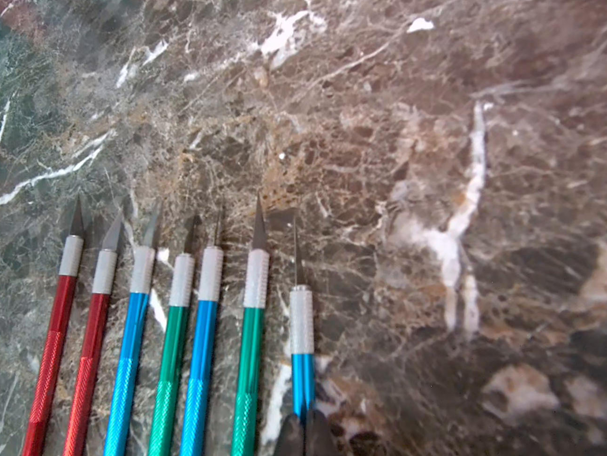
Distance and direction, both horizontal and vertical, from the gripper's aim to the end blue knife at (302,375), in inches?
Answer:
Right by 0.0 inches; up by 0.2 inches.
